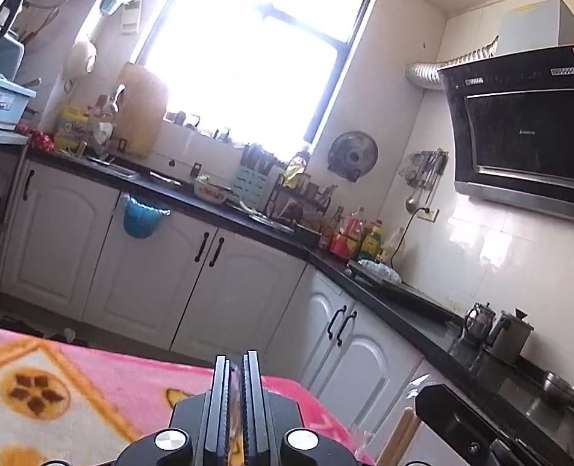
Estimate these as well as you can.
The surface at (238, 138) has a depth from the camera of 2.042 metres.
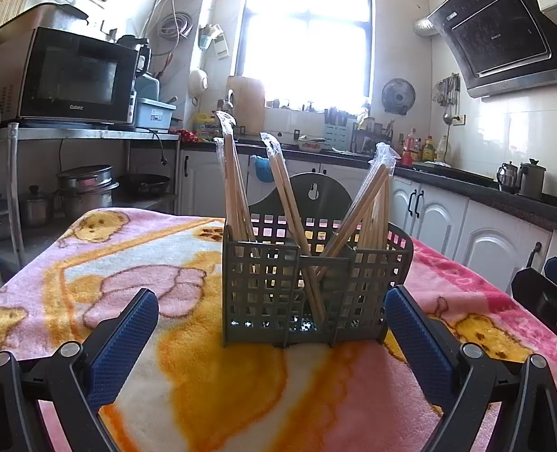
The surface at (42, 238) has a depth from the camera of 0.668 metres.
